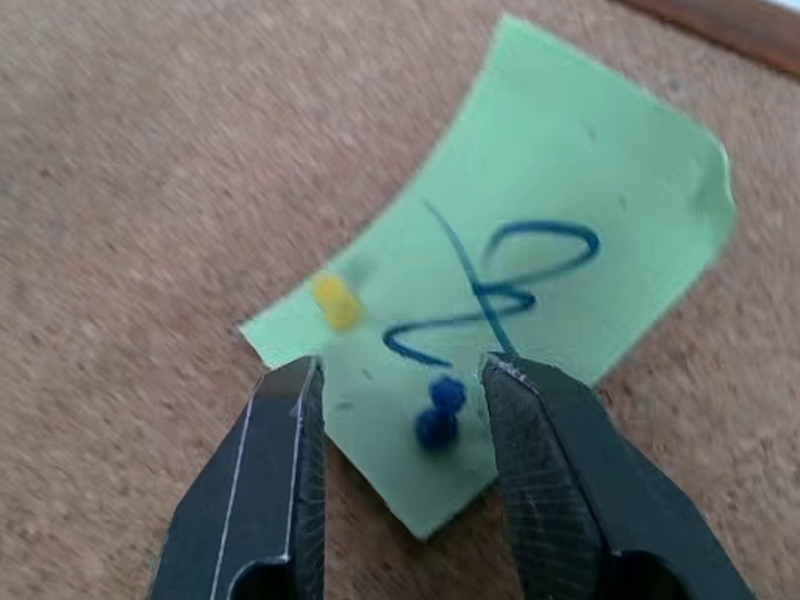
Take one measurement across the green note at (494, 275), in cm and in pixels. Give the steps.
True size ≈ 5.4 cm
Edges: (401, 196), (606, 371)
Size in pixels = sqrt((606 - 401)^2 + (371 - 196)^2) = 270 px
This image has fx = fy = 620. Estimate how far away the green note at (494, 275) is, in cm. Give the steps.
Distance from the camera = focal length * true size / size in pixels = 620 * 5.4 / 270 = 12.4 cm
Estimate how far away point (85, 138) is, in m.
0.152
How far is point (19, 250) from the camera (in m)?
0.137
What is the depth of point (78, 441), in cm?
11.2
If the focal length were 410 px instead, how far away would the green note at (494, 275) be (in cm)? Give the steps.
Distance from the camera = focal length * true size / size in pixels = 410 * 5.4 / 270 = 8.2 cm
